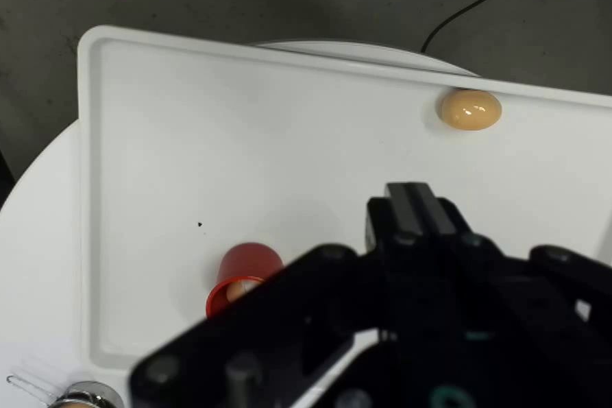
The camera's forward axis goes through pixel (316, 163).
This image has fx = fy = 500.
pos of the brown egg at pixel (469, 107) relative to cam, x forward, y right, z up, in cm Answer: 54.5, 17.1, 5.8
